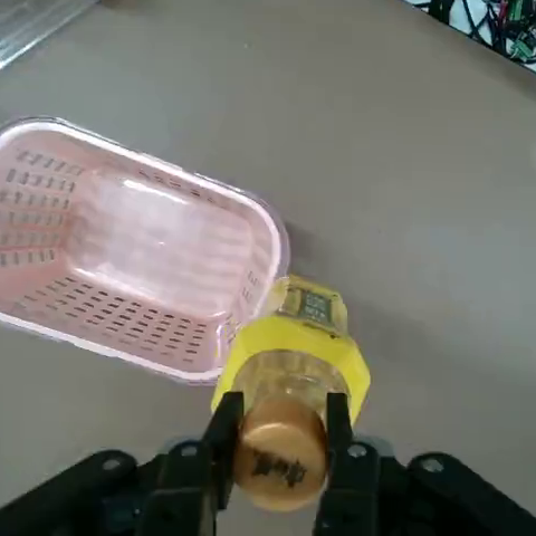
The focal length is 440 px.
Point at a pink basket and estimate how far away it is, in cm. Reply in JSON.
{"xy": [102, 248], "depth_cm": 56.7}
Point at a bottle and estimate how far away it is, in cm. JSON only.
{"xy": [296, 354], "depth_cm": 17.1}
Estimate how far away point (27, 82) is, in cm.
53.5
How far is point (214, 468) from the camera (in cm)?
11.2
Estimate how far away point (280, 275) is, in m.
0.43
